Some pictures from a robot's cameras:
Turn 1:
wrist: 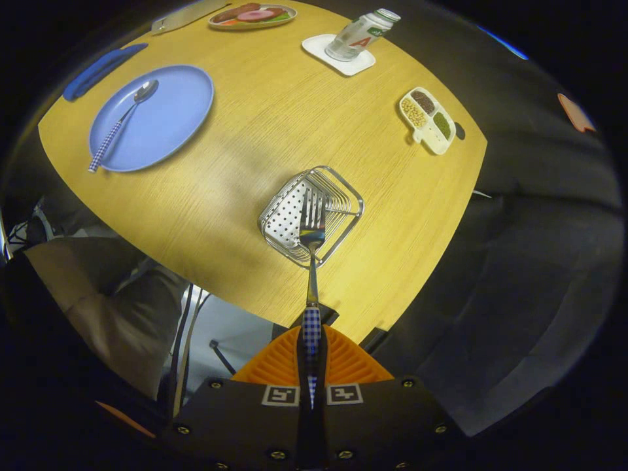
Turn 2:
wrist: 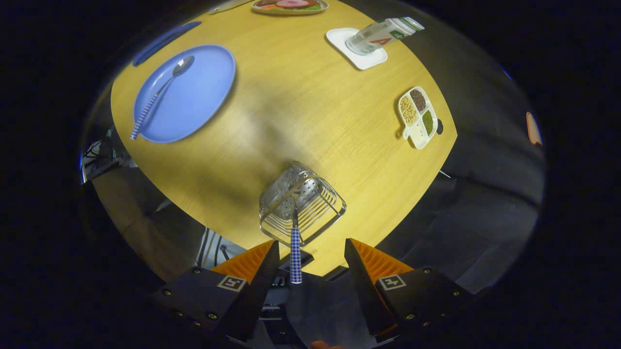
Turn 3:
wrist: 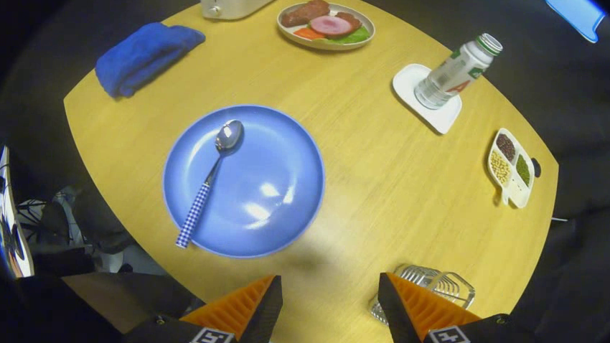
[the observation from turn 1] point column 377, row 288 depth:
36.4 centimetres.
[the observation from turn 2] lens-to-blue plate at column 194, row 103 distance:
16.6 centimetres.
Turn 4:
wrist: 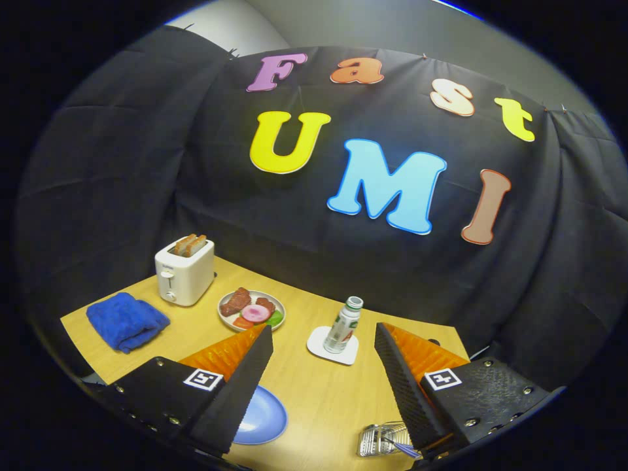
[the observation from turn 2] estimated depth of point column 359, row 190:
31.6 centimetres.
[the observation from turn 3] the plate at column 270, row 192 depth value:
29.0 centimetres.
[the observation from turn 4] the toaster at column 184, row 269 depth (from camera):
48.2 centimetres.
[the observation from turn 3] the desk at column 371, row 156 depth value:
32.8 centimetres.
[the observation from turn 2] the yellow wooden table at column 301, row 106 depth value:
23.4 centimetres.
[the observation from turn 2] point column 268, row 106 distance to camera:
21.8 centimetres.
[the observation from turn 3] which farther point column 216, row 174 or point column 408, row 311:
Point column 216, row 174.
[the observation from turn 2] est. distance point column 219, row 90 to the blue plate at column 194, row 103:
4.9 centimetres.
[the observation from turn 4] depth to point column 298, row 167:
68.5 centimetres.
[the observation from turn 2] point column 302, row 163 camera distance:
26.2 centimetres.
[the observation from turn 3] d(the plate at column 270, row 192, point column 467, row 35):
60.1 centimetres.
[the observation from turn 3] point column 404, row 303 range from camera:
9.4 centimetres.
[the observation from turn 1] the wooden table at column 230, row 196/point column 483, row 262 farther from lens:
Point column 483, row 262.
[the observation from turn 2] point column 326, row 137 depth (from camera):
26.3 centimetres.
